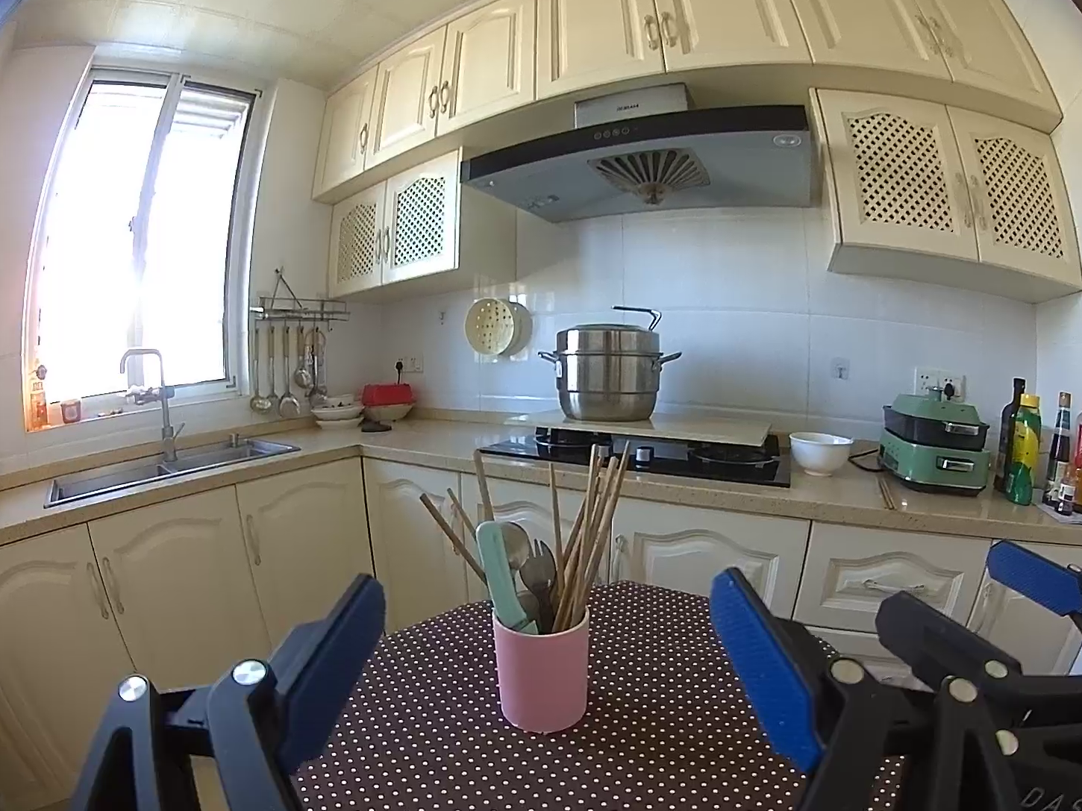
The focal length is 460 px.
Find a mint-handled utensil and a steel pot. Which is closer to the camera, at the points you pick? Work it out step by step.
Mint-handled utensil: at (495, 574), depth: about 37.2 cm
Steel pot: at (607, 373), depth: about 112.4 cm
Comparison: 37.2 < 112.4
Closer: mint-handled utensil
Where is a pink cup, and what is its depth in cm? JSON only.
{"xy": [540, 668], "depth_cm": 34.1}
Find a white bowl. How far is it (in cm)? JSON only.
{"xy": [820, 451], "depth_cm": 85.5}
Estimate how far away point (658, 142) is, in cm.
83.7
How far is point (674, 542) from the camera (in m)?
0.88
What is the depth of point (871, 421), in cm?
109.5
